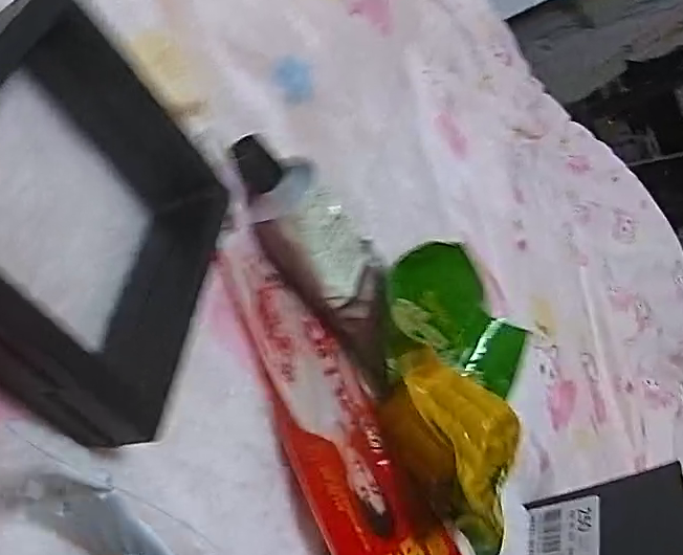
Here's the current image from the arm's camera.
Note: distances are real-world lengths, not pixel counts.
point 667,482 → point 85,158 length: 359mm
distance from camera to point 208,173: 146mm
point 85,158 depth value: 128mm
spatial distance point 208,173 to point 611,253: 951mm
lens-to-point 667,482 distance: 340mm
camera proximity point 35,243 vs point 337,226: point 35,243
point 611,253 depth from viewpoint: 974mm
